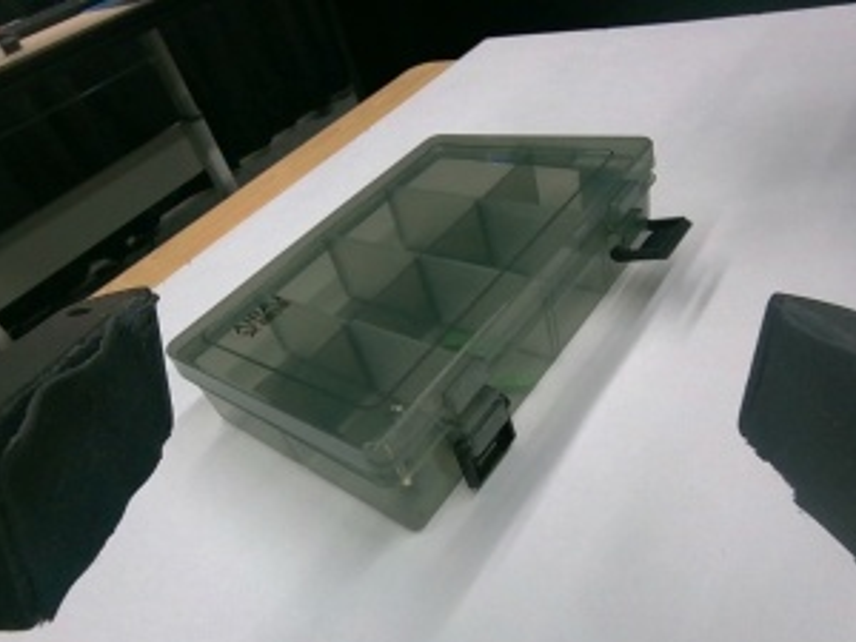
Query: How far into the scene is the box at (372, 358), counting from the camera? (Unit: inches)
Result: 10.0
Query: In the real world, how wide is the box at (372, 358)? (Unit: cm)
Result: 20.6
